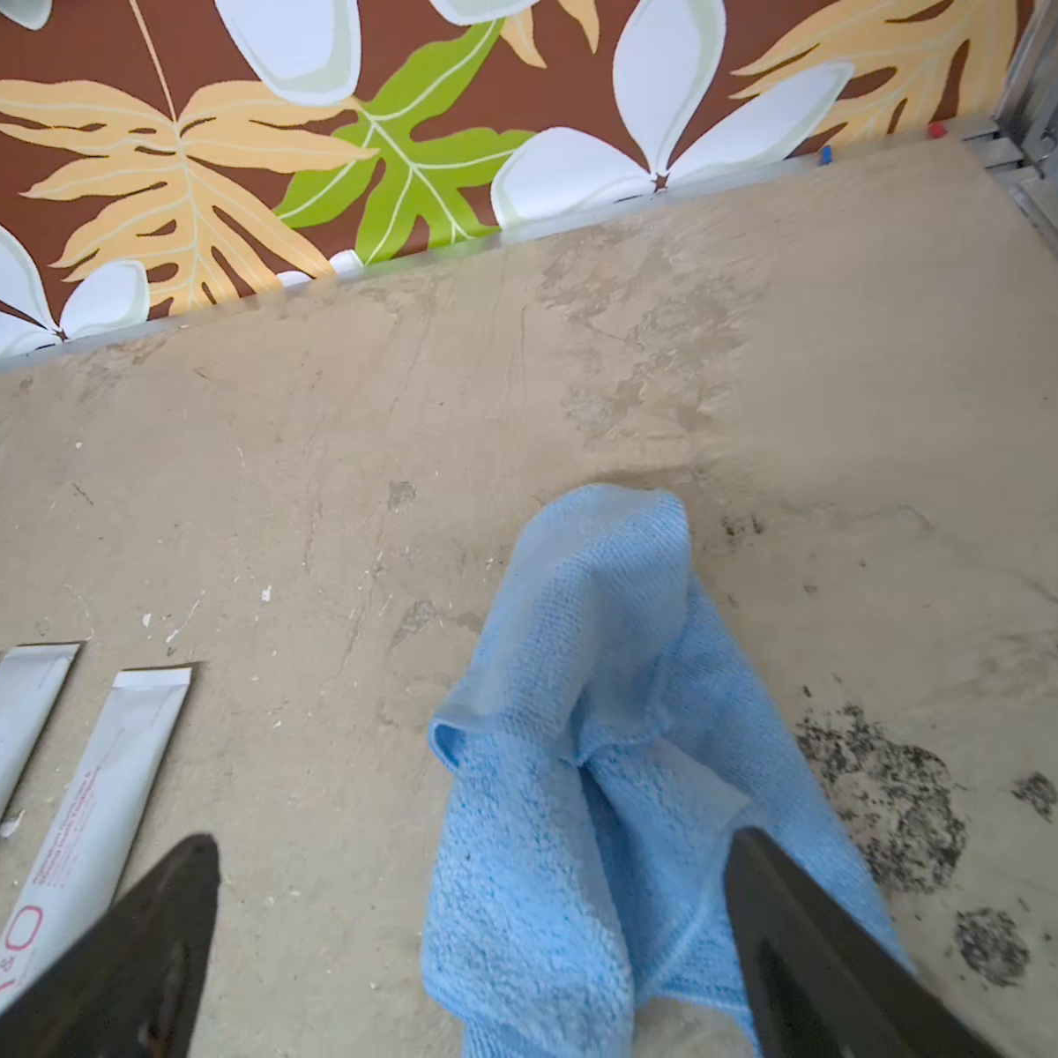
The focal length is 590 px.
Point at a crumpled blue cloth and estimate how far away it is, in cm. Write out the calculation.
Pixel: (596, 733)
Endpoints: (430, 892), (778, 714)
Span in pixels = sqrt((778 - 430)**2 + (892 - 714)**2) = 391 px
Physical span ~ 13.5 cm
Depth = focal length * physical span / span in pixels = 590 * 13.5 / 391 = 20.4 cm
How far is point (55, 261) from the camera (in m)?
0.462
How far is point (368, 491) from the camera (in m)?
0.330
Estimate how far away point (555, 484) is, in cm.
30.1
